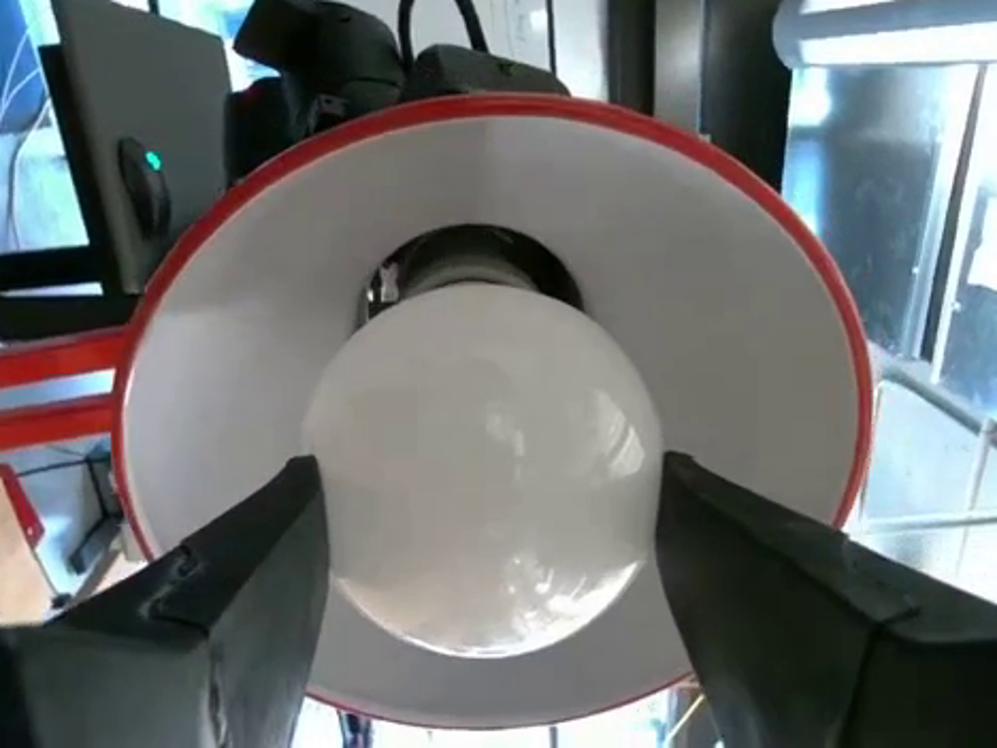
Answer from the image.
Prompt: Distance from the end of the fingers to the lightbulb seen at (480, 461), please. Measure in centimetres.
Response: 1.7

